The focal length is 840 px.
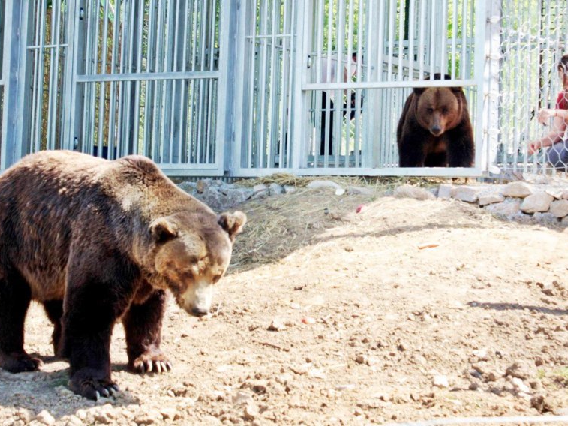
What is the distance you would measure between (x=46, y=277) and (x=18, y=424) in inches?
45.0

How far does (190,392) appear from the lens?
13.9 ft

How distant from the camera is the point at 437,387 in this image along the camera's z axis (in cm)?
414

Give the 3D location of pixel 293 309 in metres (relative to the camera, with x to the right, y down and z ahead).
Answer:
(0.06, 0.63, 5.48)

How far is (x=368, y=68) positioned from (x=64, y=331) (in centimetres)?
517

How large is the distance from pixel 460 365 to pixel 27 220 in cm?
256

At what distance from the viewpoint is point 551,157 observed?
27.1ft

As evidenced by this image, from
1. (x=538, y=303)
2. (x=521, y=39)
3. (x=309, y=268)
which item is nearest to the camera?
(x=538, y=303)

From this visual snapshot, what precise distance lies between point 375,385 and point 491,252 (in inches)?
95.4

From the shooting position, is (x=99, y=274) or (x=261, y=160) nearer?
(x=99, y=274)

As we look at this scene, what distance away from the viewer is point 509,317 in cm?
500

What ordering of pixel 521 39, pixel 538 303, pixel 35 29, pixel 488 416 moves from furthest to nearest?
pixel 35 29 > pixel 521 39 > pixel 538 303 > pixel 488 416

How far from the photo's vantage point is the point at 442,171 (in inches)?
318

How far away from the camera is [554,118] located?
815cm

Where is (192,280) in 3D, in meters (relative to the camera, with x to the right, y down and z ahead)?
(-0.44, 0.33, 4.02)

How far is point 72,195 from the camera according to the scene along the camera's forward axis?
467 centimetres

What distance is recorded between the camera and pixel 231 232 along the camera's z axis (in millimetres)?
4388

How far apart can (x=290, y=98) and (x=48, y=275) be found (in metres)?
4.69

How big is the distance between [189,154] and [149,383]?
5.18 m

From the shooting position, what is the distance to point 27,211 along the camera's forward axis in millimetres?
4833

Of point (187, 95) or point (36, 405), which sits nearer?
point (36, 405)

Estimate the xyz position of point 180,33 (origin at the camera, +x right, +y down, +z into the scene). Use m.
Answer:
(-1.19, -2.06, 9.63)

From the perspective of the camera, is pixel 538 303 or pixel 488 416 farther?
pixel 538 303
